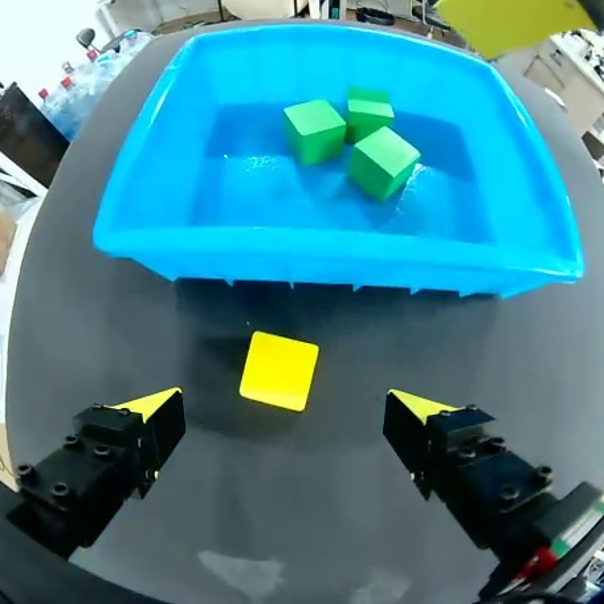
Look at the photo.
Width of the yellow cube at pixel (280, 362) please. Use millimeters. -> Roughly 29 mm.
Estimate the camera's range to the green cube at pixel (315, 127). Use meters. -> Roughly 0.142 m.
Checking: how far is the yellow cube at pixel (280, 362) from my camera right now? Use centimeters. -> Roughly 12.1 cm.
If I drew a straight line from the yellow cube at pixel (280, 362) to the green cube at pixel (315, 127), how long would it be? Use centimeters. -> Roughly 13.0 cm.
